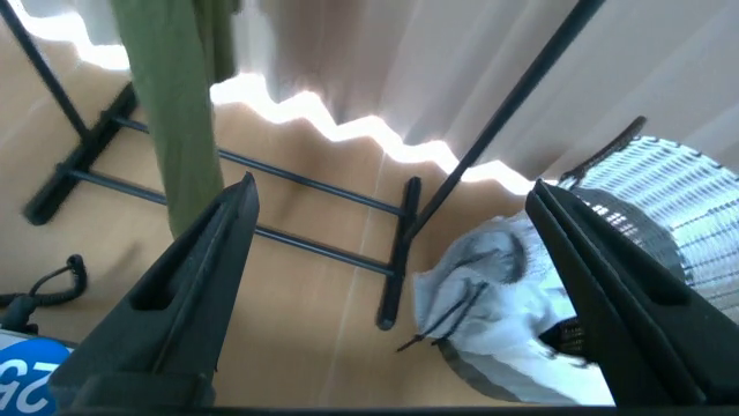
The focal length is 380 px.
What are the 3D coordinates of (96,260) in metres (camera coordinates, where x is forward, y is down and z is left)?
(0.670, 0.093, 0.494)

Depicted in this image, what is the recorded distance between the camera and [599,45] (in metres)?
0.65

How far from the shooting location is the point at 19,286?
0.63 meters

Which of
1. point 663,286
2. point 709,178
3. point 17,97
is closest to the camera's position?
point 663,286

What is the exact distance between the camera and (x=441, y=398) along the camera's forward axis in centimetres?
74.7

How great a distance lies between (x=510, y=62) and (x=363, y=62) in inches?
11.19

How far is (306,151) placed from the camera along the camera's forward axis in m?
0.86

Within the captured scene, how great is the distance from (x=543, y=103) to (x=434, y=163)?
0.916 feet

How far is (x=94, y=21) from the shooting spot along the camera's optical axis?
75.5cm

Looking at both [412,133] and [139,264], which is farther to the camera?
[412,133]

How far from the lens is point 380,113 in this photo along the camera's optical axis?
0.86 metres

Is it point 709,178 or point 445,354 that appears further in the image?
point 445,354

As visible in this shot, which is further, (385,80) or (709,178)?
(385,80)

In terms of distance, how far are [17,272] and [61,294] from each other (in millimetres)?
87

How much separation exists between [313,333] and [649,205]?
2.141ft

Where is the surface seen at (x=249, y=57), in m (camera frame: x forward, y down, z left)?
(0.814, -0.332, 0.259)

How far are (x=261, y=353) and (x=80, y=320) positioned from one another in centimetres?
31.0

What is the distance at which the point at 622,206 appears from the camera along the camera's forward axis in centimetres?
66.8

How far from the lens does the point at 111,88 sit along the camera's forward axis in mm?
816

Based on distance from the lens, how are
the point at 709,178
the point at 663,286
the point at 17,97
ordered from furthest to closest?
the point at 17,97 → the point at 709,178 → the point at 663,286

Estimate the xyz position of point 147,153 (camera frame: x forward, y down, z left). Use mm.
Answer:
(779, -118, 465)

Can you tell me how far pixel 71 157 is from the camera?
72.6cm

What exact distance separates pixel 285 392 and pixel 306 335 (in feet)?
0.34
